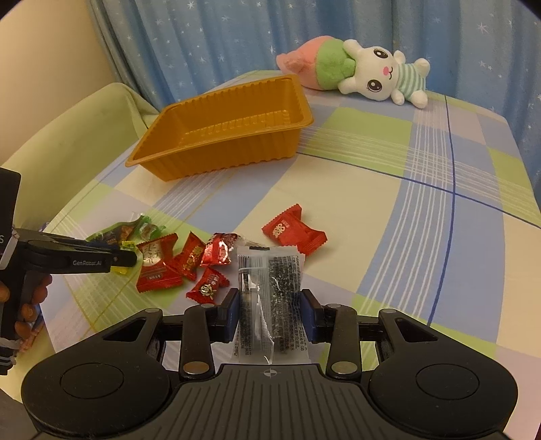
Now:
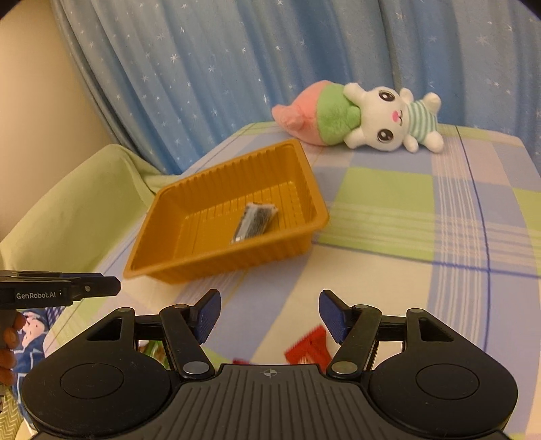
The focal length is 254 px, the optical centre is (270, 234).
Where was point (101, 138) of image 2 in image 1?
[106, 77]
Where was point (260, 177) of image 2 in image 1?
[258, 103]
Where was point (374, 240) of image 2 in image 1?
[351, 155]
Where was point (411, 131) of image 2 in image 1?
[399, 86]
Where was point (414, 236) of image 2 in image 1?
[387, 157]
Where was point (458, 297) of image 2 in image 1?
[423, 205]
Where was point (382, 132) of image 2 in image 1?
[372, 82]
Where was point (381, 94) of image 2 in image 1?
[376, 51]
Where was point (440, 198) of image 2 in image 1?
[416, 137]
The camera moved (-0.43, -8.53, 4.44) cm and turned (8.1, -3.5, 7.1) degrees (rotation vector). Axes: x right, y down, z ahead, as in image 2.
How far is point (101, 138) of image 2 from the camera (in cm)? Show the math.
In image 1: (106, 77)
Lens distortion: too large to triangulate
Estimated depth ≈ 124.6 cm
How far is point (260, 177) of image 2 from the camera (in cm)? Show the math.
In image 1: (258, 103)
Lens distortion: too large to triangulate
Estimated depth ≈ 42.5 cm
